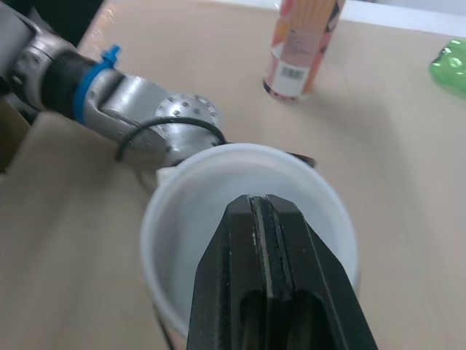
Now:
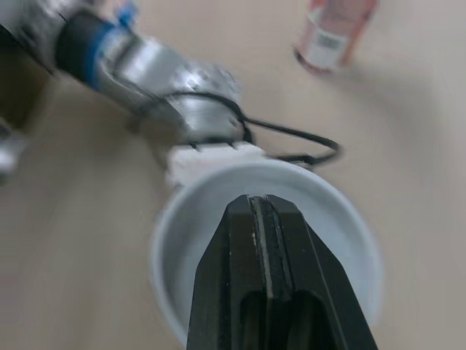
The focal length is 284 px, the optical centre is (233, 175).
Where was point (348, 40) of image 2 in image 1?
[309, 71]
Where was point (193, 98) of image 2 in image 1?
[176, 123]
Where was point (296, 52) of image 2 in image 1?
[265, 84]
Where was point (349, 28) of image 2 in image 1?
[309, 61]
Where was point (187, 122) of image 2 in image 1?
[173, 148]
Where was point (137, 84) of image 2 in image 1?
[126, 116]
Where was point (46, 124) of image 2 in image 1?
[33, 161]
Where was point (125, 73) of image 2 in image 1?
[113, 107]
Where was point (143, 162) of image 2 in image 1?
[131, 190]
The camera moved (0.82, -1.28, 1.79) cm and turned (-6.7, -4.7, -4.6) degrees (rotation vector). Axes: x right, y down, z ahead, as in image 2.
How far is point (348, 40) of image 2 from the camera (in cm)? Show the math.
In image 1: (309, 71)
Lens distortion: small
With the camera's turn undone = (309, 71) rotated by (6.7, 4.7, 4.6) degrees = (350, 36)
Parallax in y = 36 − 40 = -4 px, too small to triangulate
Estimated depth ≈ 30.2 cm
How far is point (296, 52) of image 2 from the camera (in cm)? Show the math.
In image 1: (265, 84)
Lens distortion: small
With the camera's turn undone = (265, 84) rotated by (6.7, 4.7, 4.6) degrees = (300, 48)
Parallax in x = 300 − 296 = 4 px, too small to triangulate
Estimated depth ≈ 35.5 cm
